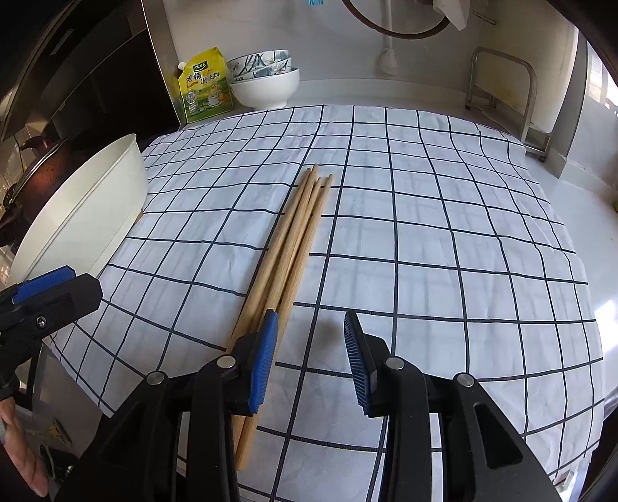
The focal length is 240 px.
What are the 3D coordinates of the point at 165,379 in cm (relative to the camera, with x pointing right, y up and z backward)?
(-5.0, -4.0, -6.4)

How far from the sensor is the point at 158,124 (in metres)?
0.414

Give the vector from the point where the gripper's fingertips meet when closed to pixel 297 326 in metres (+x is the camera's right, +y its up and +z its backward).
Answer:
(-0.008, 0.000, -0.006)

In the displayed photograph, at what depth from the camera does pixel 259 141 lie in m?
0.288

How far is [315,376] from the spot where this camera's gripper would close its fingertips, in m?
0.027

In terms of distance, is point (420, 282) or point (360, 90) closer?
point (420, 282)

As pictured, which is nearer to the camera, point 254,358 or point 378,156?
point 254,358

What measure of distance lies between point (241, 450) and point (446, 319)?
137 millimetres

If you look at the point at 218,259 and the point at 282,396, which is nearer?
the point at 282,396

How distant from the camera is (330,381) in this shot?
0.114 m

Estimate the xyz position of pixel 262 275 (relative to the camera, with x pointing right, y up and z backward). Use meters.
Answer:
(-0.030, -0.008, -0.151)

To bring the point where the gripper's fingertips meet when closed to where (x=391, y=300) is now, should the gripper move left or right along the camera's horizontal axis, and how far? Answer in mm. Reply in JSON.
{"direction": "right", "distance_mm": 48}

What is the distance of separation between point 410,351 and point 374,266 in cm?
6.0

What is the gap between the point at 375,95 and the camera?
1.319 ft

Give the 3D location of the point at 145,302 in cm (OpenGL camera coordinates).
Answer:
(-13.2, -3.1, -15.5)

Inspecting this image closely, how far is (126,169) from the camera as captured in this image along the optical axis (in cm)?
18.0

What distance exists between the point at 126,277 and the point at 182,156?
229mm

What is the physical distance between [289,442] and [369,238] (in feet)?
0.463

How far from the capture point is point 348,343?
4.24 inches

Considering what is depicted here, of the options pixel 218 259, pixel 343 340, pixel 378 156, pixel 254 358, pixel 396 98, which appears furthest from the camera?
pixel 396 98

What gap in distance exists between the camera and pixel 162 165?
1.009 ft

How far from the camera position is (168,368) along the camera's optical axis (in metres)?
0.122

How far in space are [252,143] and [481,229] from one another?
290 millimetres

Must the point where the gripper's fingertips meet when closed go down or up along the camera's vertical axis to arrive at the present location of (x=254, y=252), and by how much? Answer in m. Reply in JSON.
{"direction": "up", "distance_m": 0.044}

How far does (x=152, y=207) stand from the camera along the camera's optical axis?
0.236 meters

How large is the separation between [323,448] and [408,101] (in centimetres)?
54.5

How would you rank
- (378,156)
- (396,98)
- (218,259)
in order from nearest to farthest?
(218,259) < (378,156) < (396,98)
